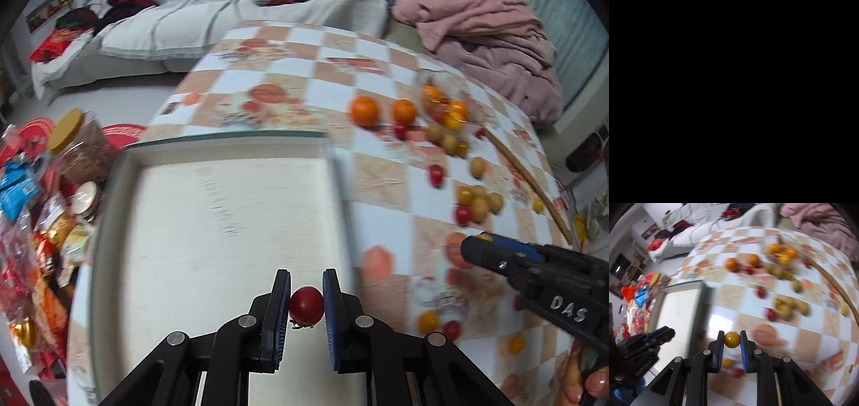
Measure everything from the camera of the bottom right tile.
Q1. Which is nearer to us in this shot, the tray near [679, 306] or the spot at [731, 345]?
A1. spot at [731, 345]

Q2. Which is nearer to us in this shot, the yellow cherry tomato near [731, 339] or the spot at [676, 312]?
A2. yellow cherry tomato near [731, 339]

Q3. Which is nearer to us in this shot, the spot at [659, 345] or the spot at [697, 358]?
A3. spot at [697, 358]

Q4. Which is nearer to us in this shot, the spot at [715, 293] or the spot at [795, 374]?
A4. spot at [795, 374]

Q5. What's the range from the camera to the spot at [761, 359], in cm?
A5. 6.1

